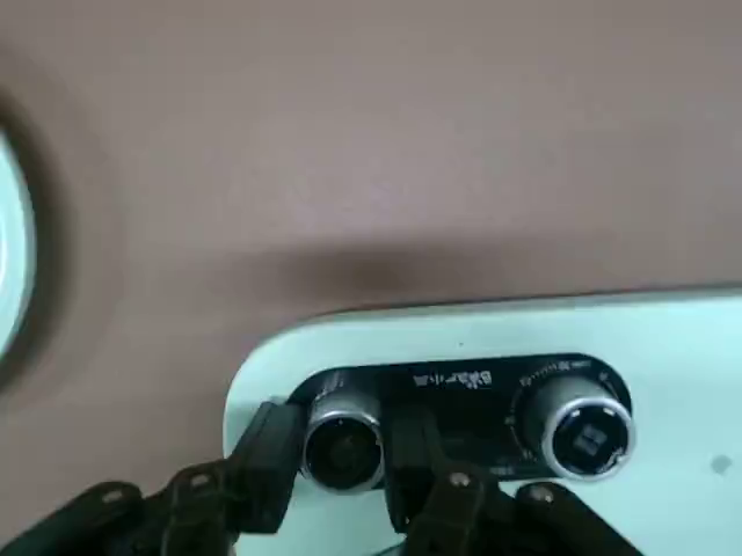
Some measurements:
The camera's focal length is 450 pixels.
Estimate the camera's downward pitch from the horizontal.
84°
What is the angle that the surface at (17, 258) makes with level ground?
26°
